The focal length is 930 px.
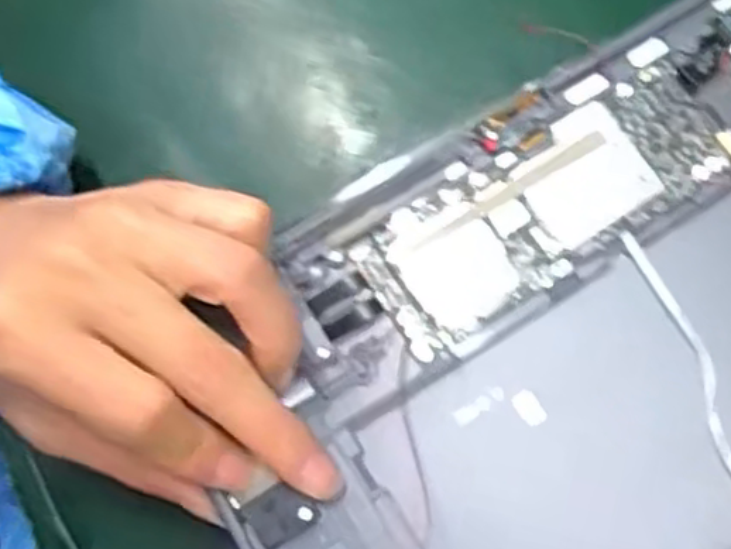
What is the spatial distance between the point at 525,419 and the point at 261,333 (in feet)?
0.262

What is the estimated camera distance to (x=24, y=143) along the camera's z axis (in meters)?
0.322

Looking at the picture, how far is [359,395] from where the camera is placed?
0.921 ft

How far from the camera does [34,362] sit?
9.80 inches

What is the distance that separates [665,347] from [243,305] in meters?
0.123

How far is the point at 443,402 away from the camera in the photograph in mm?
277

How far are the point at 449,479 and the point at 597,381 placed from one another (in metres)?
0.053

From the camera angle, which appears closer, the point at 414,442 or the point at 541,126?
the point at 414,442

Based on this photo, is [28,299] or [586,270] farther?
[586,270]

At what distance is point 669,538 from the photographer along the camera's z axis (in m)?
0.250

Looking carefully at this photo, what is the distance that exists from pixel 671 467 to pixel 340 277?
118 mm

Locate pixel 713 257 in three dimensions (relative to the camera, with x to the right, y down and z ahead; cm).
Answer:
(10.8, -0.6, 27.6)

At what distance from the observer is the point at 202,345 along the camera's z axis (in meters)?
0.258

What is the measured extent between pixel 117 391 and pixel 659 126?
0.181 meters

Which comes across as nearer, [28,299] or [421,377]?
[28,299]

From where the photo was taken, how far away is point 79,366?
0.248m

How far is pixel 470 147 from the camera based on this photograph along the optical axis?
0.302 meters

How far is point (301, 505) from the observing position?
0.884ft

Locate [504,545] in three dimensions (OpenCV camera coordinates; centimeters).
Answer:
(4.0, 7.8, 26.0)

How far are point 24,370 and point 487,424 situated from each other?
0.123 metres

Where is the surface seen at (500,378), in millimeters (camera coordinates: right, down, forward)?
(41, 31, 276)
